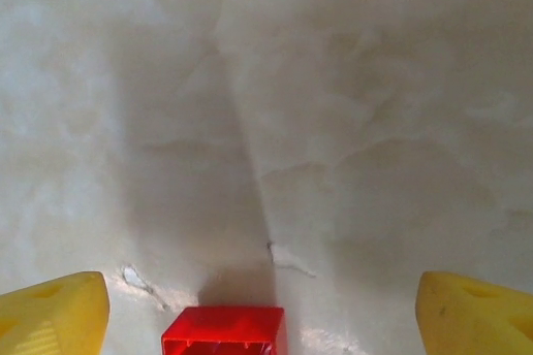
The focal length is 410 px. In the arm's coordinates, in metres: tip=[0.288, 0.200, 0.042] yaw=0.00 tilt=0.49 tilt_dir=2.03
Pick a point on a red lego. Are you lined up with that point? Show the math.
Red lego: pixel (224, 346)
Going straight down, the gripper lands at: (286, 252)
Error right in the image: about -0.015 m
Error up in the image: about -0.024 m
Image right, in the arm's axes = (cos(yaw), sin(yaw)) = (cos(0.00), sin(0.00)) = (1.000, 0.000)
Image up, in the arm's axes = (-sin(yaw), cos(yaw)) = (0.000, 1.000)
Move = error right * image right + error up * image up = -0.015 * (1.000, 0.000) + (-0.024) * (0.000, 1.000) = (-0.015, -0.024) m
New position = tip + move = (0.288, 0.200) + (-0.015, -0.024) = (0.273, 0.176) m
Length of the move = sqrt((-0.015)^2 + (-0.024)^2) = 0.028 m
Lined up (within 0.02 m)? 0.028 >= 0.02, so no
